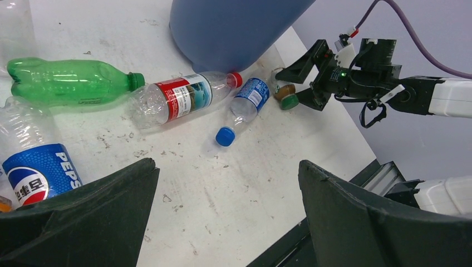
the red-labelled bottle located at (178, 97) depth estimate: 37 cm
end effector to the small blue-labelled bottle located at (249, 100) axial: 26 cm
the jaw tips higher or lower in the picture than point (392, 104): lower
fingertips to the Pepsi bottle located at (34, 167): 22 cm
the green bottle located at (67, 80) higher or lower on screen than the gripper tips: higher
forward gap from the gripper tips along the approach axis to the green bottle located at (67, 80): 17 cm
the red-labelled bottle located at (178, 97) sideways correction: left by 8 cm
